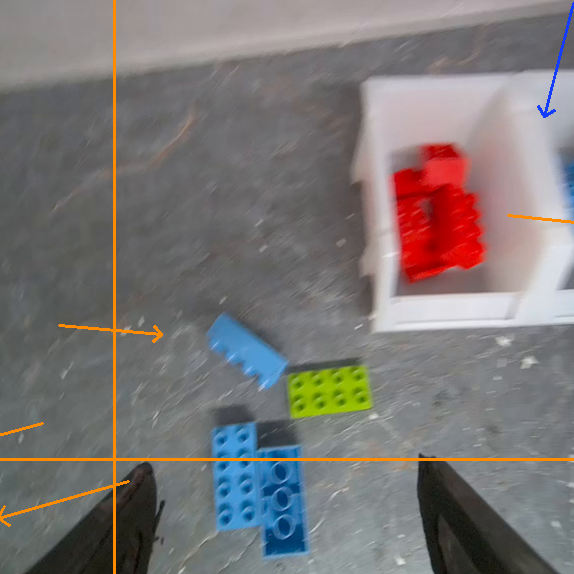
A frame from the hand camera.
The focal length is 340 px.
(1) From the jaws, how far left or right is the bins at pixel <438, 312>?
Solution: 4.5 in right
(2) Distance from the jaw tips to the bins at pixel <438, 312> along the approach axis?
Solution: approximately 6.4 in
